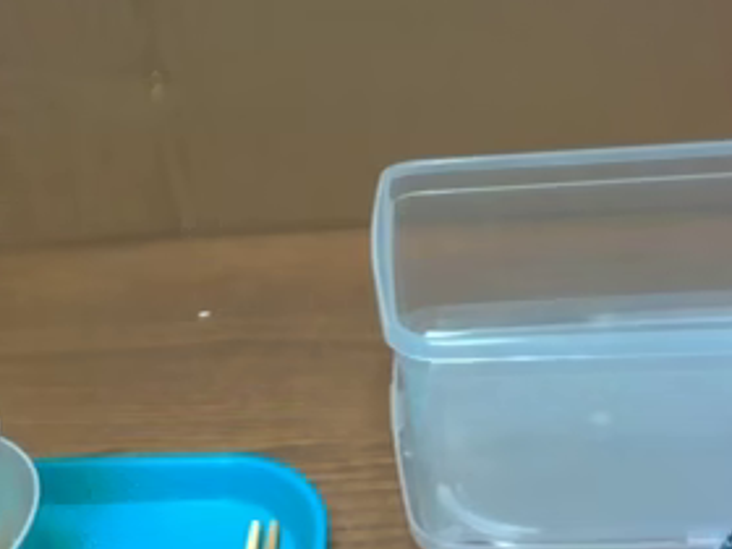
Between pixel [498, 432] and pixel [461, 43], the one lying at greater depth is pixel [461, 43].
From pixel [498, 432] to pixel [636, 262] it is 15.9 centimeters.
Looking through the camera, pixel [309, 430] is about 42.6 centimeters away.
